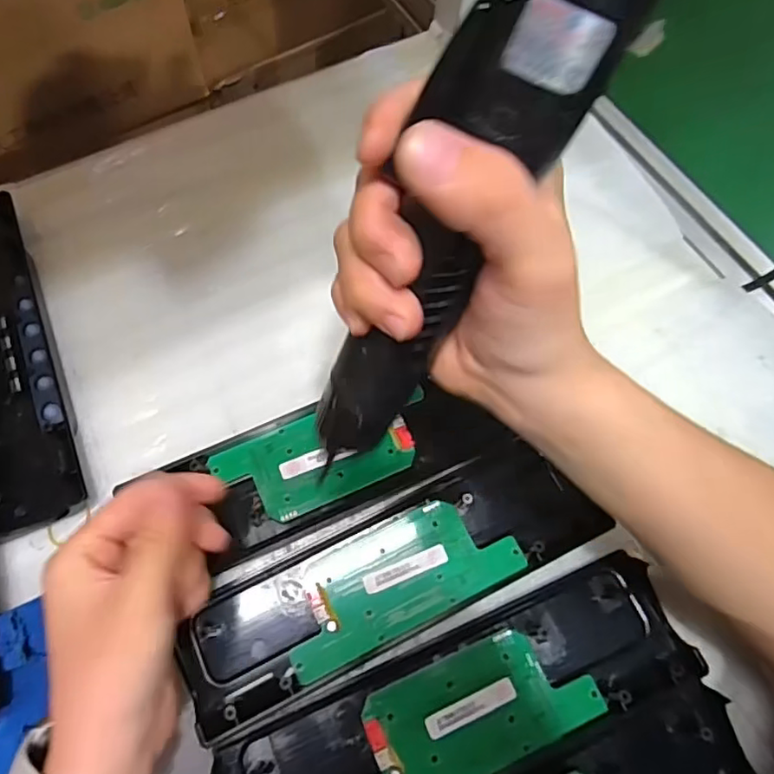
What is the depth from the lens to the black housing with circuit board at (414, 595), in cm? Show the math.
Edge pixels: (189, 688), (579, 493)
Physical span across the line of sight: about 24.3 cm
Span in the image = sqrt((579 - 189)^2 + (688 - 493)^2) = 436 px
Focal length: about 570 px
Distance from the camera = focal length * physical span / span in the image = 570 * 24.3 / 436 = 31.8 cm
